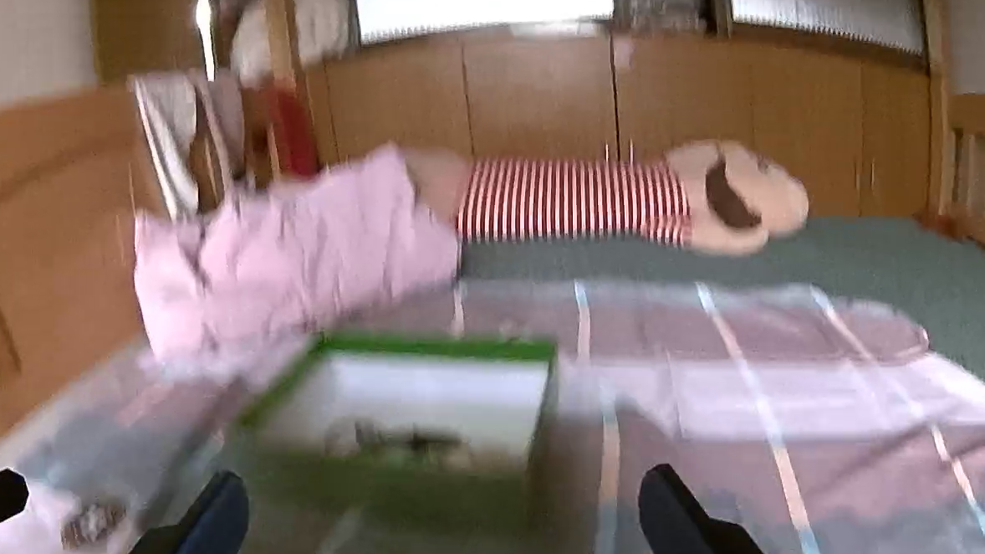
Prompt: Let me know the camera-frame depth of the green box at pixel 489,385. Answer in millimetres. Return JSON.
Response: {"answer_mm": 557}

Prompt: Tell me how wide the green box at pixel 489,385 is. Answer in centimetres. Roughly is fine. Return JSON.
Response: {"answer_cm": 30}

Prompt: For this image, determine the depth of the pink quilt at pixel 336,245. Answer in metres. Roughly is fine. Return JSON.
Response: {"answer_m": 0.81}

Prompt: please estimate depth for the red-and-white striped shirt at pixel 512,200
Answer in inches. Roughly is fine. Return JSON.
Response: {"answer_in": 44}

